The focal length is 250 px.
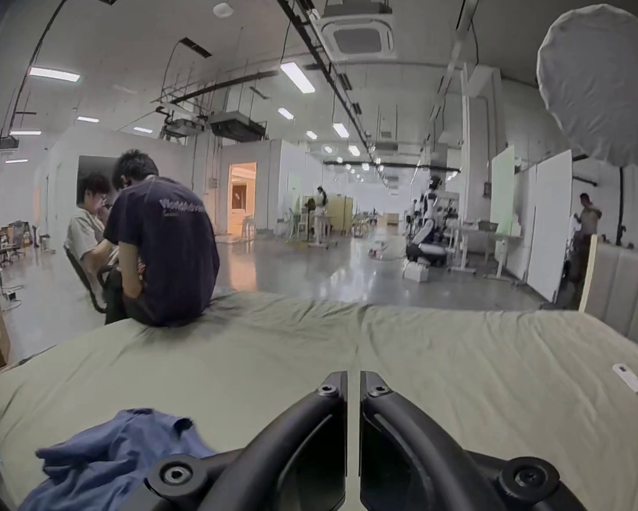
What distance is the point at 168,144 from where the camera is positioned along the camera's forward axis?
6.032 m

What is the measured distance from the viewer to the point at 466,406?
371 millimetres

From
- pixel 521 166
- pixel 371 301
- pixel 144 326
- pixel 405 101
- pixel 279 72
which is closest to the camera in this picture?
pixel 144 326

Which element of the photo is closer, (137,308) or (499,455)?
(499,455)

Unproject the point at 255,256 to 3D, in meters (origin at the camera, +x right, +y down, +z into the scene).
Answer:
(-1.220, 0.011, 4.664)

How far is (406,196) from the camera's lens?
6.548 meters

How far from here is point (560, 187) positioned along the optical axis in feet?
5.897

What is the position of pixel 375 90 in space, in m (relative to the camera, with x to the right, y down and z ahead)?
(1.432, -4.681, 5.912)

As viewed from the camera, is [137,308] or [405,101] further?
[405,101]

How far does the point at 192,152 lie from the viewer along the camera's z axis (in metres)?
6.743

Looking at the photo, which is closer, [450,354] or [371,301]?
[450,354]

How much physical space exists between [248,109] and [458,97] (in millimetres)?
5892

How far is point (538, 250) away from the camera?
2.332 m

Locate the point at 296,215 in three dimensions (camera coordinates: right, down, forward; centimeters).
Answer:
(-60.9, -107.5, 670.6)

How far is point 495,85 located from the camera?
4.194 metres

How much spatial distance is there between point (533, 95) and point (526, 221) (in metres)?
4.975

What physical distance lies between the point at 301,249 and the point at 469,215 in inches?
151.59

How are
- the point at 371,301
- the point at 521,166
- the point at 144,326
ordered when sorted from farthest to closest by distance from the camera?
the point at 521,166
the point at 371,301
the point at 144,326

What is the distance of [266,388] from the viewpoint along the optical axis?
0.467 m

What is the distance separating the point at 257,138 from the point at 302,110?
1.589 m

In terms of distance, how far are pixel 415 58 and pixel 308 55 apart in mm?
2661

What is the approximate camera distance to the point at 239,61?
4488mm

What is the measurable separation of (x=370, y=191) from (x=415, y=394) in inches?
273.12
